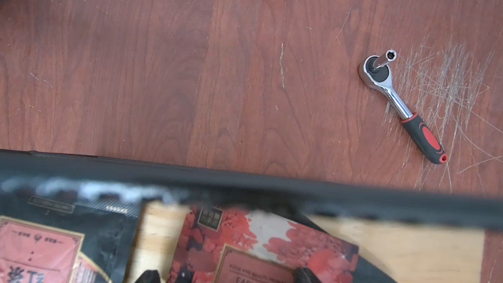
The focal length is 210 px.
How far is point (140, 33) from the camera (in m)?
0.27
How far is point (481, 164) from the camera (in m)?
0.28
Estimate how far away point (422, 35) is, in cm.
27.9
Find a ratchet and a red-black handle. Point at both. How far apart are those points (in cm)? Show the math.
Ratchet: at (375, 73), depth ≈ 26.3 cm
Red-black handle: at (413, 124), depth ≈ 26.3 cm
Offset across the image ≈ 7.6 cm
Depth offset = 26.3 - 26.3 = 0.0 cm
Distance = √(offset across the image² + depth offset²) = √(7.6² + 0.0²) = 7.6 cm
